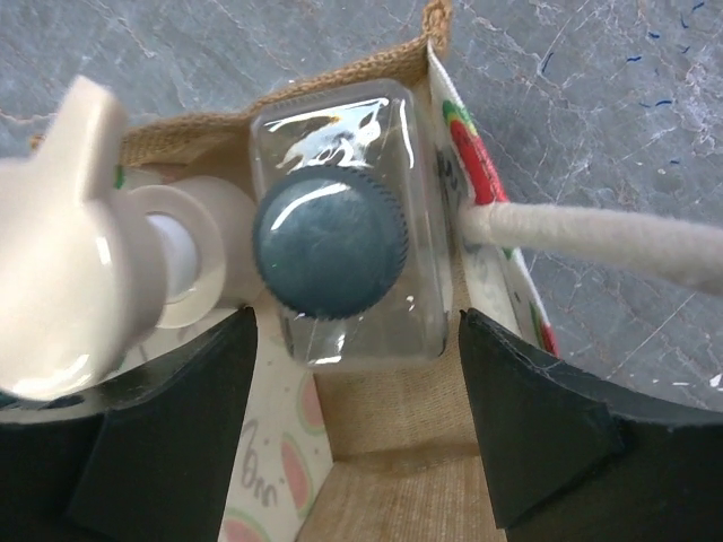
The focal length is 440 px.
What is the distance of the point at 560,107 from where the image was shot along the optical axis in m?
0.240

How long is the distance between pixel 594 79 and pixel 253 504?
28.0 cm

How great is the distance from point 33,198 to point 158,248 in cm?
2.3

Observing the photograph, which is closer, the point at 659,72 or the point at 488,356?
the point at 488,356

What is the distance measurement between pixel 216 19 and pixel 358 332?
0.826 feet

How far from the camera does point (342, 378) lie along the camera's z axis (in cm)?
29.5

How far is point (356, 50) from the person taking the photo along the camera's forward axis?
25.9 cm

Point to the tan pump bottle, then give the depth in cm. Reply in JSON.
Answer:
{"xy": [79, 237], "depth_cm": 7.7}

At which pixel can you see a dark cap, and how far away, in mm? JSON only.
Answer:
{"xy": [333, 243], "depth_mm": 98}

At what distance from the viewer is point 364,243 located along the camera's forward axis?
9.7 cm

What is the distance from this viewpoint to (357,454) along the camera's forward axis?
0.297m

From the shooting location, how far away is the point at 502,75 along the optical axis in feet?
0.801

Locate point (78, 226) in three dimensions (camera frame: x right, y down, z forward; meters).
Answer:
(-0.050, -0.008, 0.077)

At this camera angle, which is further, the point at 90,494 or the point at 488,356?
the point at 488,356

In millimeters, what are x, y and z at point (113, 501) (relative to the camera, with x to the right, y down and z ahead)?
(-37, 34, 65)

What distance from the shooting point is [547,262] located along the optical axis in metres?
0.256

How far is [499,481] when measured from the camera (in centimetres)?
10.5

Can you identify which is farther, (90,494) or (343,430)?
(343,430)

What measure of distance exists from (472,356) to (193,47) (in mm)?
267
